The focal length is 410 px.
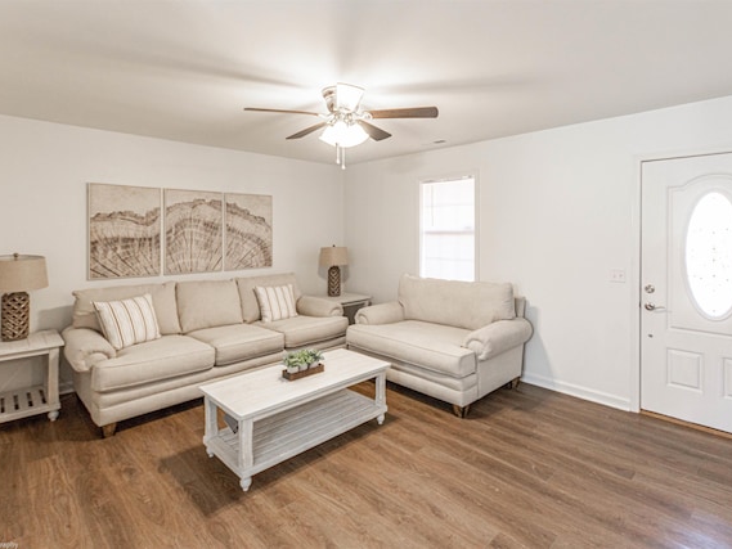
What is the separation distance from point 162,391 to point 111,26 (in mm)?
2403

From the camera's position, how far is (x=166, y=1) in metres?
1.75

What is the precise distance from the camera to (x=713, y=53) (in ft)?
6.96

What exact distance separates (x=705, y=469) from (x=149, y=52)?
158 inches

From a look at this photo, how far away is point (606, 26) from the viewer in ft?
6.17

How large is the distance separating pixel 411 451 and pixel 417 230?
106 inches

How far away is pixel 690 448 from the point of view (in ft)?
8.90

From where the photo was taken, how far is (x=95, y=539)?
197 centimetres

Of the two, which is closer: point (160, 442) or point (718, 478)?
point (718, 478)

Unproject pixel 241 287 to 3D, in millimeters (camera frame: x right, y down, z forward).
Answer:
(-1350, 140, 4508)

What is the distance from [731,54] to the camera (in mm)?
2134

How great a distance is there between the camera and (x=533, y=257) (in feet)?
12.6

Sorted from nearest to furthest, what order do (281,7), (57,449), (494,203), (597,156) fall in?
(281,7), (57,449), (597,156), (494,203)

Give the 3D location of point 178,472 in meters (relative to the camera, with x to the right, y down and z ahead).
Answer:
(-1.13, 1.20, 2.52)

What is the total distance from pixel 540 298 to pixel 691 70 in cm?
206

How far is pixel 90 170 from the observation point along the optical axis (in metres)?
3.78

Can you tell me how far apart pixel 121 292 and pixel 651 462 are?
4.29 metres

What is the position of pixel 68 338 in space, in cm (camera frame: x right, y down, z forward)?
(-231, 50, 327)

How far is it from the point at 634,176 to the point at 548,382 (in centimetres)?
193

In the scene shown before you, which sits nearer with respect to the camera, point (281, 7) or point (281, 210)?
point (281, 7)

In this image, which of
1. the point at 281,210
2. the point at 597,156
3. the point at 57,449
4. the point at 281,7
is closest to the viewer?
the point at 281,7

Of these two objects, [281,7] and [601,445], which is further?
[601,445]

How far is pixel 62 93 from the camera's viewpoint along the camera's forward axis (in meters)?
2.86
